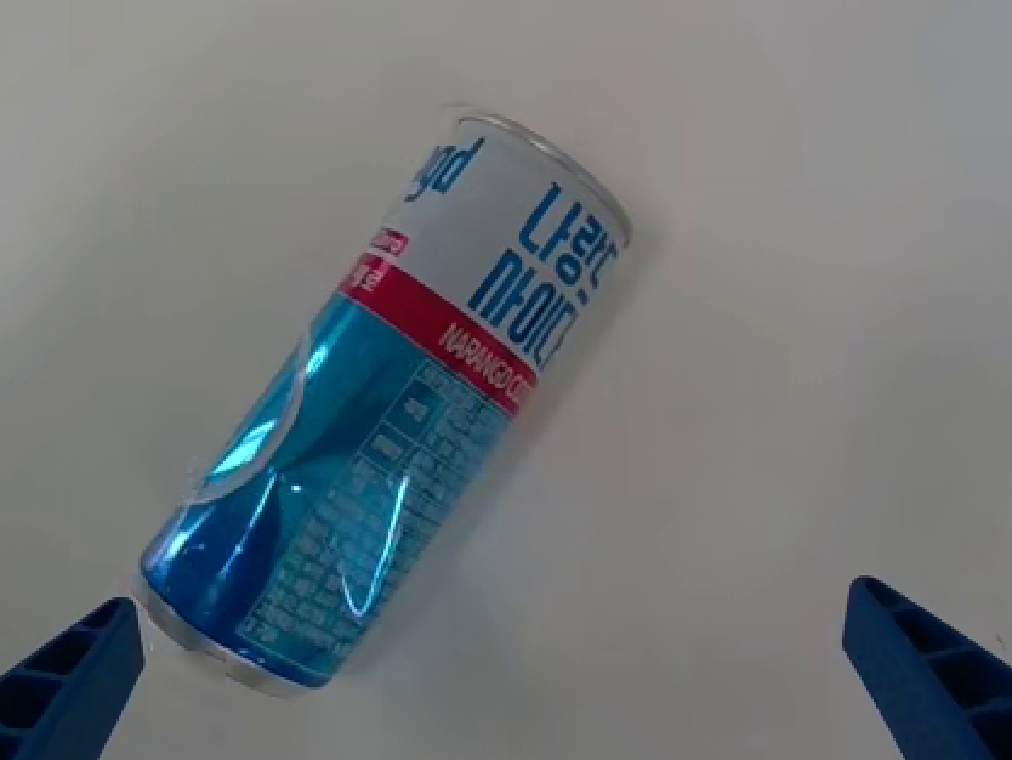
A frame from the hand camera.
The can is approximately 4.9 cm in width.
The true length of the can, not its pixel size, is 12.9 cm.
